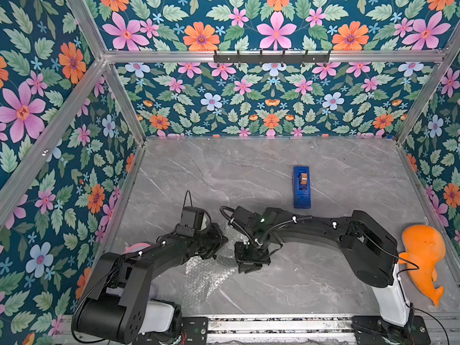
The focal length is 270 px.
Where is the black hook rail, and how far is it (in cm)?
(261, 58), 93.6 cm
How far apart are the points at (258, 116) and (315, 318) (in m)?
0.78
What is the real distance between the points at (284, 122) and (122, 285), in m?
0.90
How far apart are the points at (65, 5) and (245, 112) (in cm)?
67.7
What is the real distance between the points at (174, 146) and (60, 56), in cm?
52.2
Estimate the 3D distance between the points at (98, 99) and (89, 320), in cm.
77.4
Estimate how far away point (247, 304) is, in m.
0.80
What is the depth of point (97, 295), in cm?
44.1
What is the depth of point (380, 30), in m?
0.90
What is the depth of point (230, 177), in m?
1.08
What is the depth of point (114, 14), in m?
0.85
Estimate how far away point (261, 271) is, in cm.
86.4
